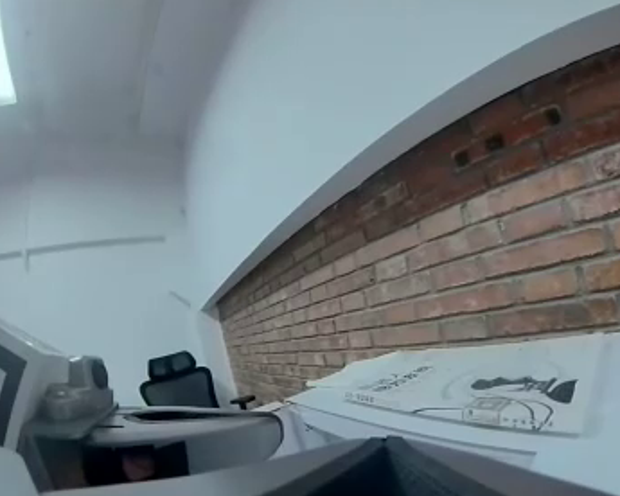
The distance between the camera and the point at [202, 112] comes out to 2.0 meters.
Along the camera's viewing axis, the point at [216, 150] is 1.6 meters out.
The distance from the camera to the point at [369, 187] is 0.7 meters.
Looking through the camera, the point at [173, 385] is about 1.7 meters away.
